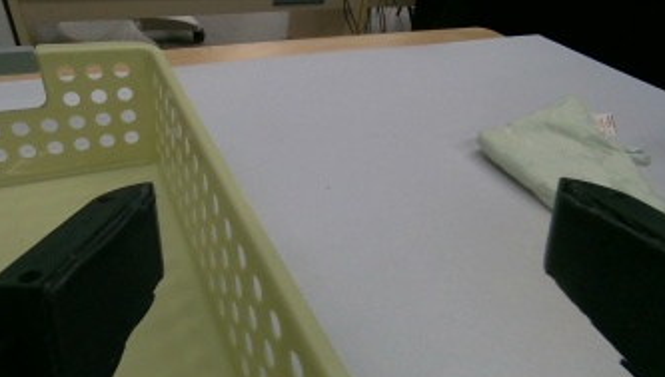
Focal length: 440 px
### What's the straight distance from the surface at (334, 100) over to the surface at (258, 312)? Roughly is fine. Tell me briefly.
The surface at (334, 100) and the surface at (258, 312) sit about 29 cm from each other.

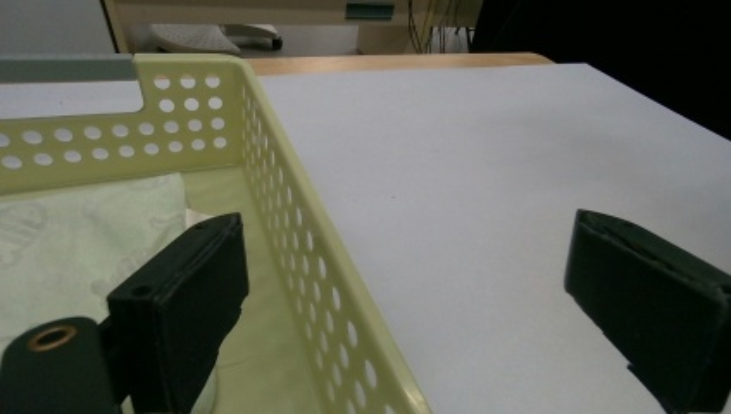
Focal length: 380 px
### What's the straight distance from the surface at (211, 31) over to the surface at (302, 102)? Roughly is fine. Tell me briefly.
The surface at (211, 31) and the surface at (302, 102) sit about 157 cm from each other.

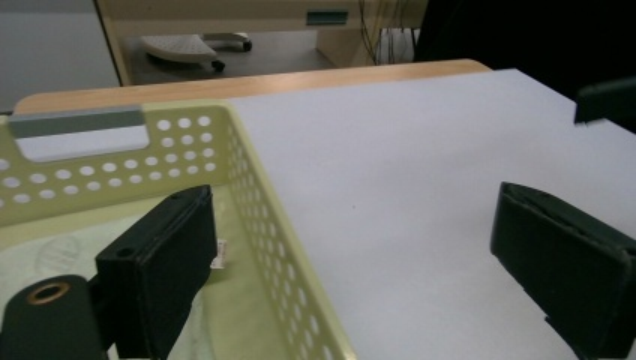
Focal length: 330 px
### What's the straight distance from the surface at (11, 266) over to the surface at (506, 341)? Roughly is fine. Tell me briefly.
The surface at (11, 266) and the surface at (506, 341) sit about 32 cm from each other.

